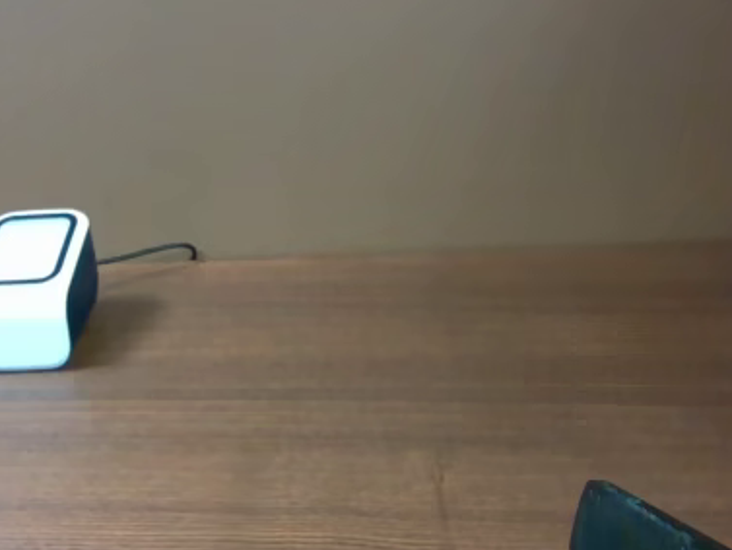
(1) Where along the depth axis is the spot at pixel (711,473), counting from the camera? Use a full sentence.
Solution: Measured from the camera, the spot at pixel (711,473) is 370mm away.
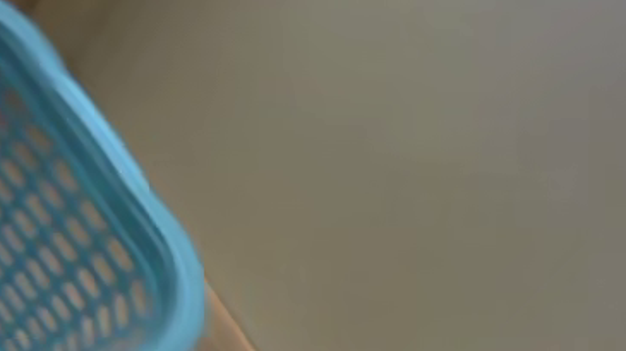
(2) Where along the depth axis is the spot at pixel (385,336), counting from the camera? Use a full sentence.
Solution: Measured from the camera, the spot at pixel (385,336) is 631mm away.
